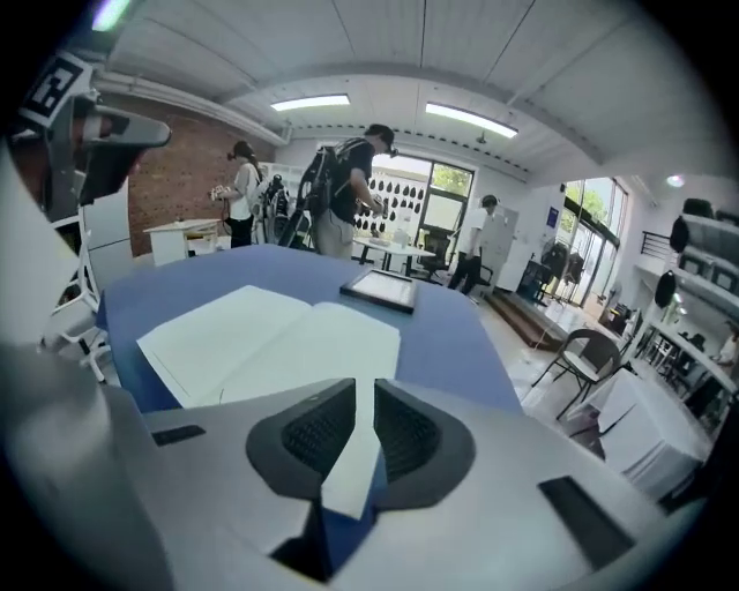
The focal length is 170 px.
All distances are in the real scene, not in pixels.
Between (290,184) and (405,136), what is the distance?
2697 millimetres

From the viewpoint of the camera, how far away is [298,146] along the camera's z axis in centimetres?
332.1

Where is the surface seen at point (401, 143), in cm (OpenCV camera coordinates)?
(69.3, -314.7, 299.6)

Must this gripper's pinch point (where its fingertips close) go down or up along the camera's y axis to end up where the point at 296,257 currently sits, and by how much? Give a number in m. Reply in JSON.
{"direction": "up", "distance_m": 0.165}

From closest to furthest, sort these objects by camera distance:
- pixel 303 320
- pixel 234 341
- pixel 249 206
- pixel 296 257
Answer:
pixel 234 341
pixel 303 320
pixel 296 257
pixel 249 206

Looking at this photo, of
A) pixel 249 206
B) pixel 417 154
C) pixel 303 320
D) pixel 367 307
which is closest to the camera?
pixel 303 320

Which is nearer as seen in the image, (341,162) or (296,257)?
(296,257)

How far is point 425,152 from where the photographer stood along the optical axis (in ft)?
9.862

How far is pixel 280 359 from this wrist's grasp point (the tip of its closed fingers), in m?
0.116

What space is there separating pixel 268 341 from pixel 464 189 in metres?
4.542

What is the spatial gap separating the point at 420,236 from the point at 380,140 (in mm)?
3092

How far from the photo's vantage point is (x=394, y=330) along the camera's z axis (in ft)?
0.884

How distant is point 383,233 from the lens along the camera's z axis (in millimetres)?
4047

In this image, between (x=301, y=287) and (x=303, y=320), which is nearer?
(x=303, y=320)

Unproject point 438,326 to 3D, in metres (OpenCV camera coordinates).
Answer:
(0.130, 0.062, 0.309)

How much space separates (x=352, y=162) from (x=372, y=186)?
3191 mm

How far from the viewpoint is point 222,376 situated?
0.134m

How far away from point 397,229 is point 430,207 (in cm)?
102.5

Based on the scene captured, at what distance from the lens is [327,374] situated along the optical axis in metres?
0.173

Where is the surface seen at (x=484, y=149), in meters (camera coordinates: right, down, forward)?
(2.313, -2.862, 2.512)

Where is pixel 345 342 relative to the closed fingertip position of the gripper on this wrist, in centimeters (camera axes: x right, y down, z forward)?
(-2.3, 1.2, 11.8)

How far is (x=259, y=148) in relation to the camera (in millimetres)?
2887

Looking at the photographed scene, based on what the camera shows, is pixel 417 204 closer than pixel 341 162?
No

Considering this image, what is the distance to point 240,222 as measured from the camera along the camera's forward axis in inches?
63.37

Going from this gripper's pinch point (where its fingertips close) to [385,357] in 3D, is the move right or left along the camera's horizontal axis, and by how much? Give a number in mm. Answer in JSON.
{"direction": "right", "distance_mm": 28}

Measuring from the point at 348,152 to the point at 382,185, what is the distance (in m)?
3.160

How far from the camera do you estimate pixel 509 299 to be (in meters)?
2.849
